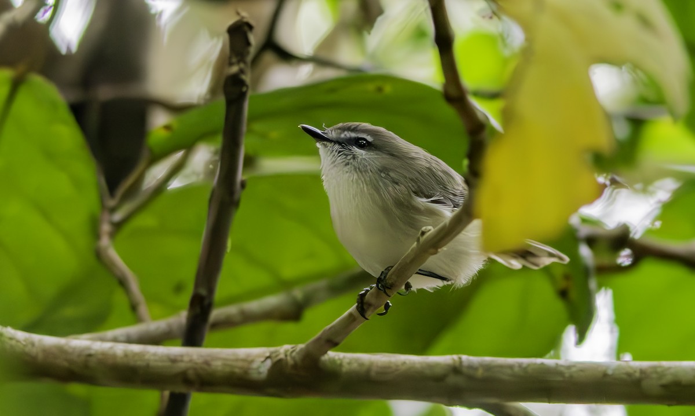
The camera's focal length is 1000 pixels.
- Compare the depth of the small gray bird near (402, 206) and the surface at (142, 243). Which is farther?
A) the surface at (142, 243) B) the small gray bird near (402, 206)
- A
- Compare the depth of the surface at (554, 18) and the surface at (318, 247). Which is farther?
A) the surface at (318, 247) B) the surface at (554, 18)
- A
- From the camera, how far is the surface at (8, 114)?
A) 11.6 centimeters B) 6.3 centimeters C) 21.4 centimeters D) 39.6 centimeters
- D
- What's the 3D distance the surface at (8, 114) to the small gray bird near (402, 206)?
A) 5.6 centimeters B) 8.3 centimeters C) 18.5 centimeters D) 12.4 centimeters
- C
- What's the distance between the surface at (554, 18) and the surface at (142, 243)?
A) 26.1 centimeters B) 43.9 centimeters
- A
